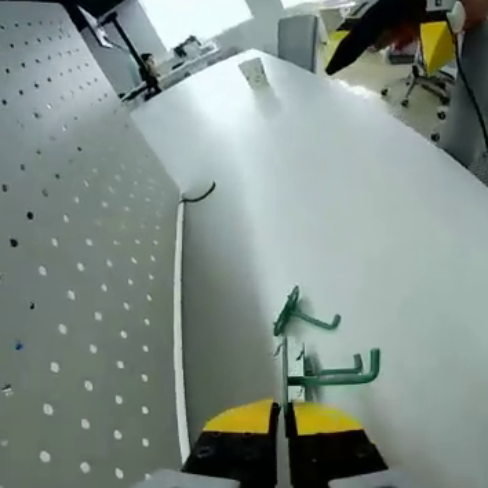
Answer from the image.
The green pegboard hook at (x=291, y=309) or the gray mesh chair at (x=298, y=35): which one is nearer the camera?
the green pegboard hook
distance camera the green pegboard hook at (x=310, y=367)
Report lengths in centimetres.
~20.5 cm
